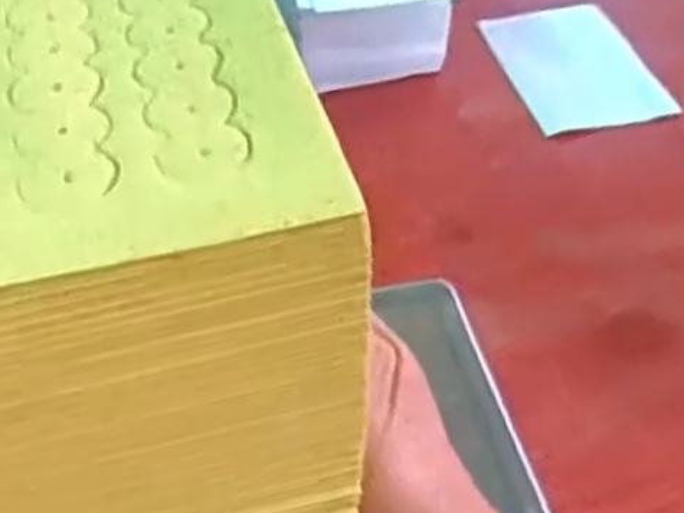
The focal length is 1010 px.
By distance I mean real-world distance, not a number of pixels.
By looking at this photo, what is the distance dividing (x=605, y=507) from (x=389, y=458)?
0.264m

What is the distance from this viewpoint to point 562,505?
53.5cm

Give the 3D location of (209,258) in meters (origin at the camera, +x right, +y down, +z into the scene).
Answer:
(-0.028, 0.000, 0.215)

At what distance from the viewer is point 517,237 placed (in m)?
0.649

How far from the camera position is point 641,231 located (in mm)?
657

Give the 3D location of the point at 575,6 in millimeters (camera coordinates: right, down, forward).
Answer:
(196, -210, 845)

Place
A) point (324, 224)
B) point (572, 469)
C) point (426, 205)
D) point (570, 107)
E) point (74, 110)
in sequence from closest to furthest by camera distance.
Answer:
point (324, 224)
point (74, 110)
point (572, 469)
point (426, 205)
point (570, 107)

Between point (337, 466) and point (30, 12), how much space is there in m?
0.152

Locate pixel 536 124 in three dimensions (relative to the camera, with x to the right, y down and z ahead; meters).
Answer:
(0.142, -0.096, 0.736)

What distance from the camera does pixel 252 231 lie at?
0.703 feet

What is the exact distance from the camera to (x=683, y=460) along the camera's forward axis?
55.0 cm

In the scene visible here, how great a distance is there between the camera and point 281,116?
0.241 meters

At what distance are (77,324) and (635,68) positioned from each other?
0.652 m

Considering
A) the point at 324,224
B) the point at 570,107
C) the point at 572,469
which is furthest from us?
the point at 570,107

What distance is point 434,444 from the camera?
321mm

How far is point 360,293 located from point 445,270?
401 millimetres

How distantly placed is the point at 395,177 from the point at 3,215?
1.567 ft

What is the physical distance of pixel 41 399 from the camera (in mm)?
230

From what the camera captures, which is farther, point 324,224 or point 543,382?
point 543,382

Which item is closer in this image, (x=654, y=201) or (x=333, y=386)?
(x=333, y=386)

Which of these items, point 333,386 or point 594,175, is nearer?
point 333,386

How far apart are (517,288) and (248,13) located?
386 mm

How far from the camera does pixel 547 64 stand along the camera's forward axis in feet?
2.561
